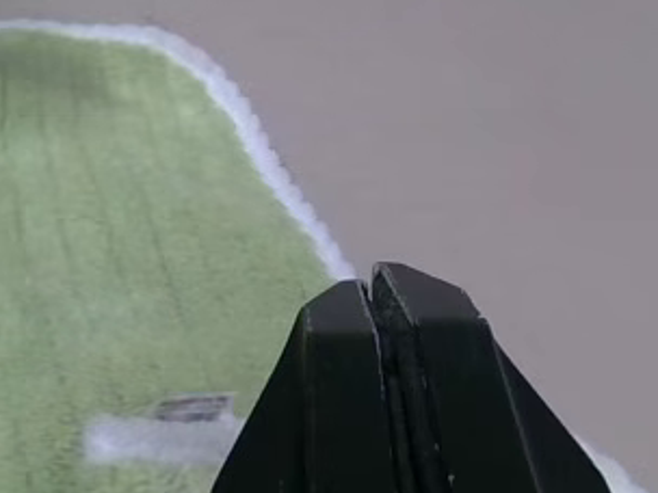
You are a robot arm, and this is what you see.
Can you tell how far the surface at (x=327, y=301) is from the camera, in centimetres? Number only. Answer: 8.4
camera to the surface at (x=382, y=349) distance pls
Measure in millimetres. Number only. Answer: 76
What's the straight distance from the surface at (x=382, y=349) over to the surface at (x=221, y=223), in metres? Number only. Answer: 0.197
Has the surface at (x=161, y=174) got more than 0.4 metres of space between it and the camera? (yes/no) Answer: No
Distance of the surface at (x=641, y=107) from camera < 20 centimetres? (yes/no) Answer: No
